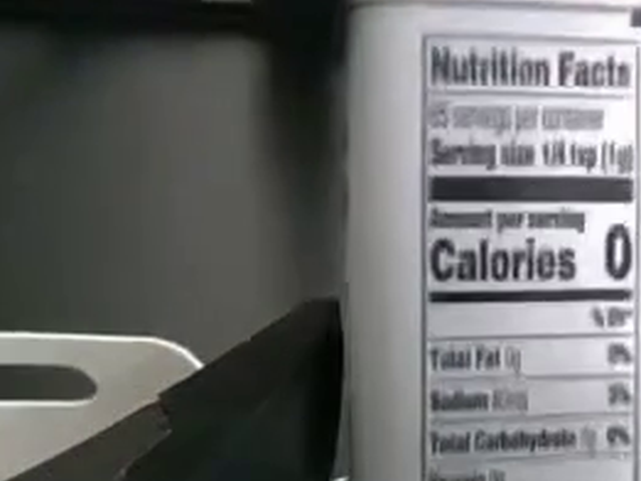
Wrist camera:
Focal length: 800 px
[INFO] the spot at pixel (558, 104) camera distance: 8 cm
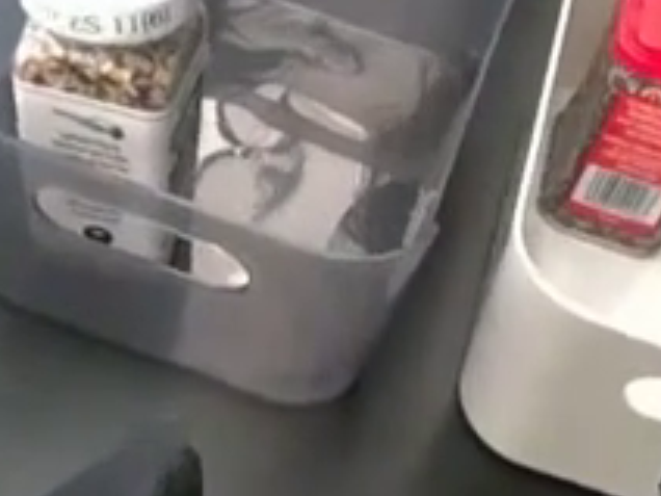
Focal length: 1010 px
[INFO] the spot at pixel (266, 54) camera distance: 42 cm
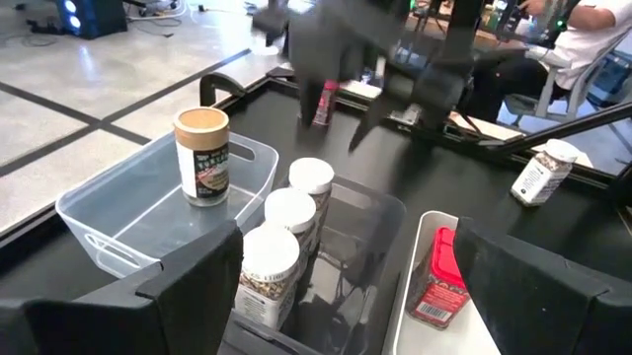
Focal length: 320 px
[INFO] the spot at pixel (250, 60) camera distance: 292 cm
